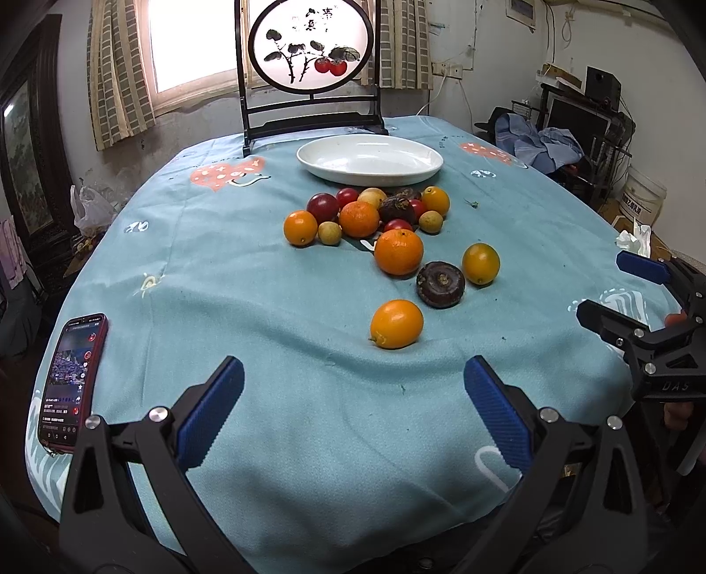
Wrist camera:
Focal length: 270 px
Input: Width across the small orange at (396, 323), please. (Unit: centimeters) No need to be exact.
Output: Roughly 4 centimeters.
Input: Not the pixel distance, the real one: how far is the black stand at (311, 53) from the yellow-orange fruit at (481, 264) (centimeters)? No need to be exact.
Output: Roughly 62 centimeters.
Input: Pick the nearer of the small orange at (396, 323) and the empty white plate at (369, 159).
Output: The small orange.
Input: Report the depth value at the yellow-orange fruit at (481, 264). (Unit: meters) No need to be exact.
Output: Roughly 0.23 meters.
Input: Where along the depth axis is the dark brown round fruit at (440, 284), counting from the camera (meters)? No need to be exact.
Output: Roughly 0.22 meters.
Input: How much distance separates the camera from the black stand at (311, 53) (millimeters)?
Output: Roughly 477 millimeters.
